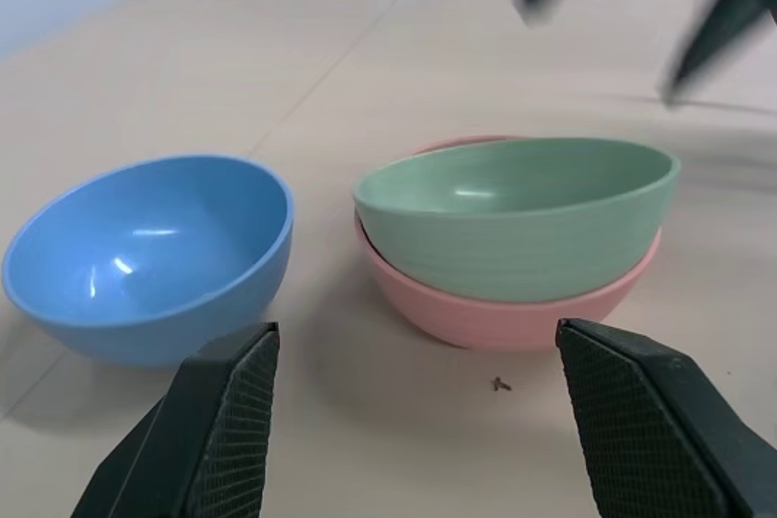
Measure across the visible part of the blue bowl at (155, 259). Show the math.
Actual size ≈ 12.3 cm
Endpoints: (38, 322), (288, 189)
Apparent size = √((288 - 38)² + (322 - 189)²) = 283 px
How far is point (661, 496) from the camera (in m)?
0.068
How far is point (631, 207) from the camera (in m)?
0.207
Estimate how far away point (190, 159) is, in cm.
32.1
